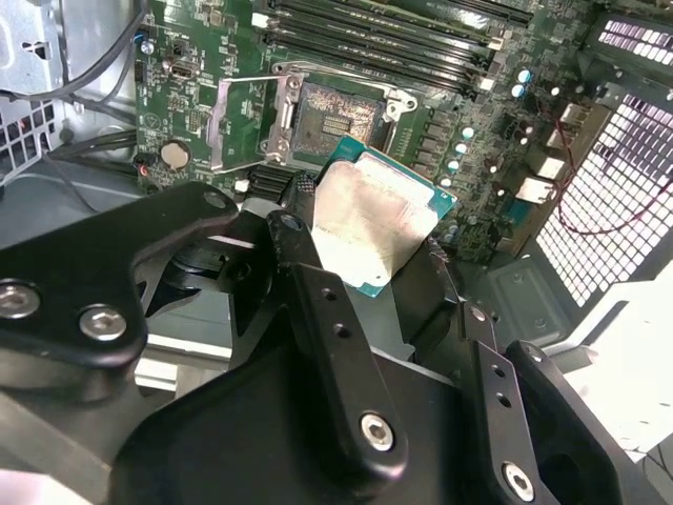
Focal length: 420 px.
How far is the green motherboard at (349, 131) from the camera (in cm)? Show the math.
Actual span ≈ 29.6 cm
Opposite edges: (138, 131), (544, 131)
Span in pixels = 544 - 138 = 406 px
Depth = focal length * actual span / span in pixels = 420 * 29.6 / 406 = 30.6 cm
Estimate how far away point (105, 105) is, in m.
0.313
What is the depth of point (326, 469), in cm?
6.1
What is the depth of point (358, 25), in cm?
26.2
